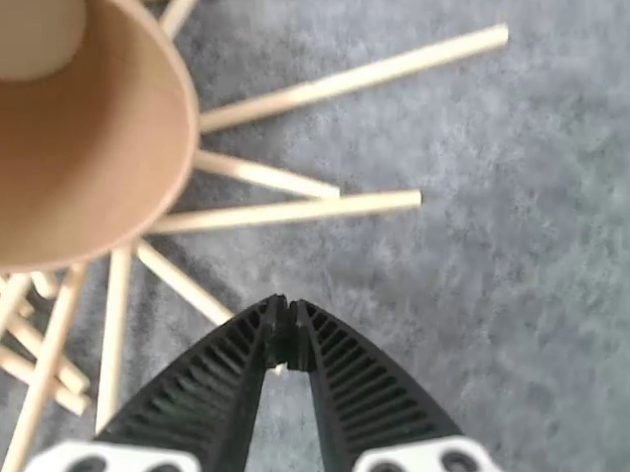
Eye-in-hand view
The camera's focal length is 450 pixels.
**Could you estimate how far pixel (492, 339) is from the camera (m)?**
approx. 0.145m

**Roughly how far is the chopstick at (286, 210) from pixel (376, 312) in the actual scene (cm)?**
approx. 4.5cm

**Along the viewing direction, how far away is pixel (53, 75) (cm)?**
approx. 16.8cm

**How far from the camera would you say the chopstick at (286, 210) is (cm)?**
approx. 15.3cm

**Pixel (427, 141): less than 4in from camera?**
no

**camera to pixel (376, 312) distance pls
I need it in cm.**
approx. 14.9cm

